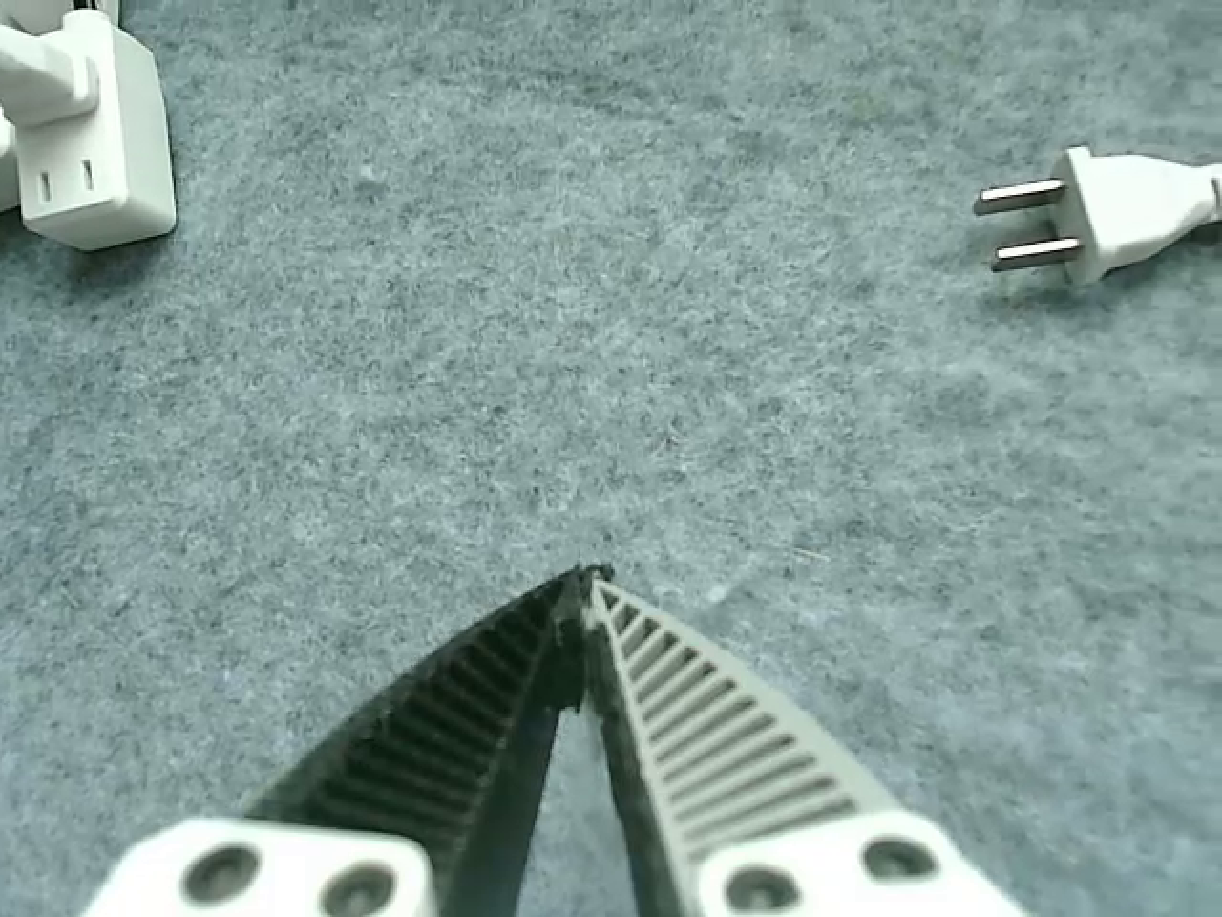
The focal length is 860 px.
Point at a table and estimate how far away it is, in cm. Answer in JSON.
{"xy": [575, 344], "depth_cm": 18.4}
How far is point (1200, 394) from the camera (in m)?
0.15
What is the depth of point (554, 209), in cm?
19.3
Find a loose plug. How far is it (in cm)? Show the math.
Position in the image: (1108, 197)
Edge pixels: (1077, 147), (1127, 264)
Size in the image = sqrt((1127 - 1077)**2 + (264 - 147)**2) = 127 px
Actual size ~ 2.3 cm
Depth = focal length * actual size / size in the image = 860 * 2.3 / 127 = 15.6 cm
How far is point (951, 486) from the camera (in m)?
0.16
